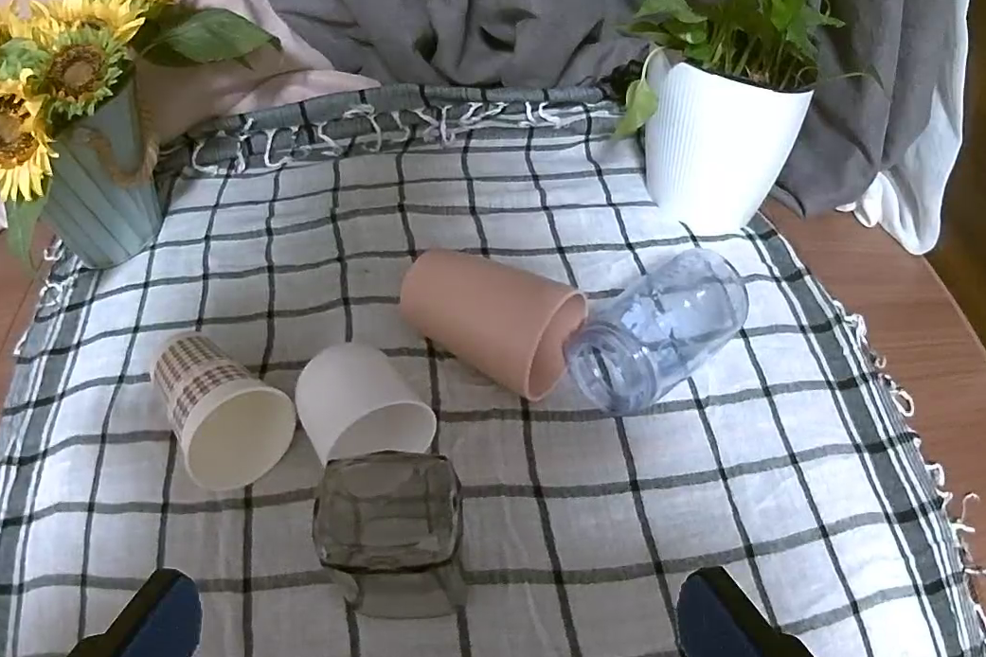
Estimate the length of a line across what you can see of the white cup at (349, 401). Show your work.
True size ≈ 7.0 cm
Edge pixels: (296, 408), (416, 394)
Size in pixels = √((416 - 296)² + (408 - 394)²) = 121 px
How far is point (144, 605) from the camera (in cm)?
8.9
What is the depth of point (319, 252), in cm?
47.3
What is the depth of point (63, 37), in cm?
29.0
